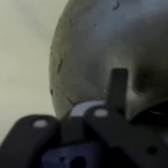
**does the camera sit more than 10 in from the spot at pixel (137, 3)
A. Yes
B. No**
B

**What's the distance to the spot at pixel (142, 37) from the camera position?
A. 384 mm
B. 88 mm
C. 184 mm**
C

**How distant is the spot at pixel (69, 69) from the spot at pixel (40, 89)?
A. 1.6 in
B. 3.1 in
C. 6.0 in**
C

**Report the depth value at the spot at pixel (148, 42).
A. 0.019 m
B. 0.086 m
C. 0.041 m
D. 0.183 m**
D

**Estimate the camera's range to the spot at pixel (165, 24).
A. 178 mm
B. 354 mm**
A

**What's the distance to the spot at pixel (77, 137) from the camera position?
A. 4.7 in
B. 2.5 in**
A

